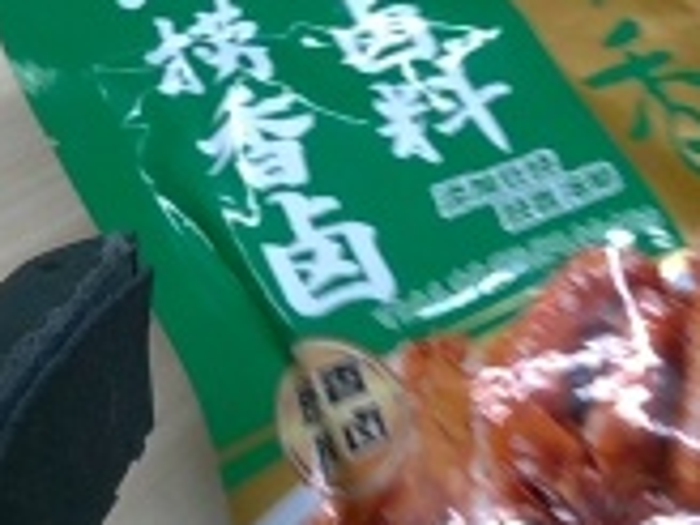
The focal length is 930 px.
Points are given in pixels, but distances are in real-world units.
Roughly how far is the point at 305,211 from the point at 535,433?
5.6 centimetres

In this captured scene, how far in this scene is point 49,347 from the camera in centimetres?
7.7

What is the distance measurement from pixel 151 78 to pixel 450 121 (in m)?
0.059

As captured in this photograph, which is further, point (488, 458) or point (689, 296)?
point (689, 296)

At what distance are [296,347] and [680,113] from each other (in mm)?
100

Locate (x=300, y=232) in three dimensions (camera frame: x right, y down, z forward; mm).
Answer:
(-8, -5, 165)

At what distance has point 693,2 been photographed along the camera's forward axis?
0.693 feet

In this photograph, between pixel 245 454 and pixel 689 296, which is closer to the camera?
pixel 245 454

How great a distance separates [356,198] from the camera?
17.1 cm

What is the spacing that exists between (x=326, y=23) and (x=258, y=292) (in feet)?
0.223

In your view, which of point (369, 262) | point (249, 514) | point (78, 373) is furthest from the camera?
point (369, 262)

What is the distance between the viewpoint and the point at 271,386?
0.495 feet

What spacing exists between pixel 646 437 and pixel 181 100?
0.105 meters

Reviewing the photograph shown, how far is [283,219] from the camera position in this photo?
0.543ft

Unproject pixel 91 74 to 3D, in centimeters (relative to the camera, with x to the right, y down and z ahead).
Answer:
(-4.9, -3.6, 17.9)

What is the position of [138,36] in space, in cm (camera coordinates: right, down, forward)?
(-4.2, -4.5, 18.7)

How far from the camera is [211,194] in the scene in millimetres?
166

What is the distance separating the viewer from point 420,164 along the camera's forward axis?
176 mm

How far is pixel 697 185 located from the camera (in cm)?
18.4

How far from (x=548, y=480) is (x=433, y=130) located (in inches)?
2.79

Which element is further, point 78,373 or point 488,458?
point 488,458

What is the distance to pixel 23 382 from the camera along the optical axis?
0.239ft

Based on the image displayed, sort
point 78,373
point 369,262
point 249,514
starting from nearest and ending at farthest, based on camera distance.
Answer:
1. point 78,373
2. point 249,514
3. point 369,262
